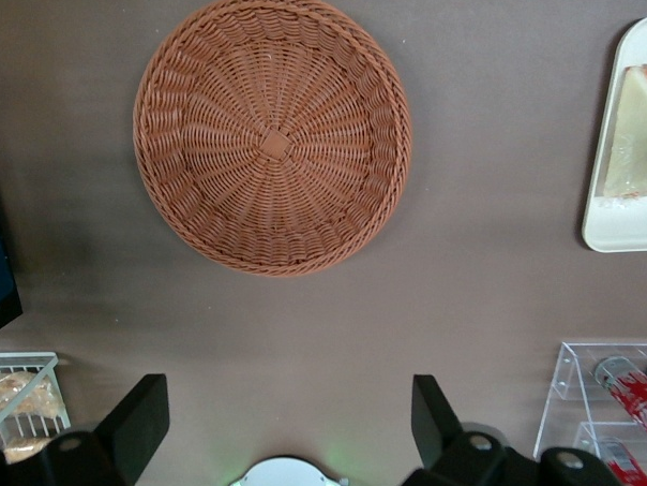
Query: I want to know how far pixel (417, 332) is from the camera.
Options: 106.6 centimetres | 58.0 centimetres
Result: 58.0 centimetres
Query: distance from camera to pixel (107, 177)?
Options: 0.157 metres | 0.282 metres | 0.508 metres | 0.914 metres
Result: 0.508 metres
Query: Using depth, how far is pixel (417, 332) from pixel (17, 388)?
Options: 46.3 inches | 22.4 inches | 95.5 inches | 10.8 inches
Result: 22.4 inches
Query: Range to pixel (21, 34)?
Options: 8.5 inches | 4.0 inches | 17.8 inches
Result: 17.8 inches
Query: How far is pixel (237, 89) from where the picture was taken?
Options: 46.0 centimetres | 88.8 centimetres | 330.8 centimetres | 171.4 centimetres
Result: 46.0 centimetres
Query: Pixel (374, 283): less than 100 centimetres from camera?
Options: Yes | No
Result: Yes
